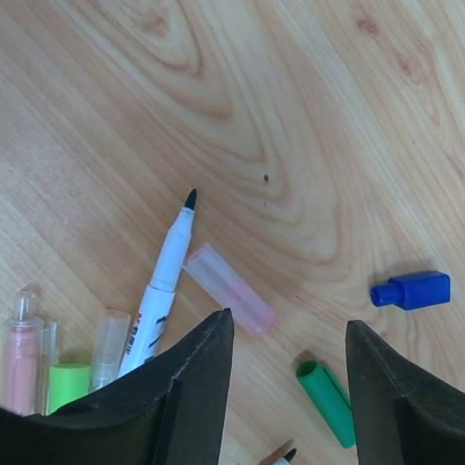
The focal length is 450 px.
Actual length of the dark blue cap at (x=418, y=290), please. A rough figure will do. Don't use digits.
four centimetres
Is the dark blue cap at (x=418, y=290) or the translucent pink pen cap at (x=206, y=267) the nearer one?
the translucent pink pen cap
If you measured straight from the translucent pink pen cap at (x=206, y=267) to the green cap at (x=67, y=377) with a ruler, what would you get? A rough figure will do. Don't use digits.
six centimetres
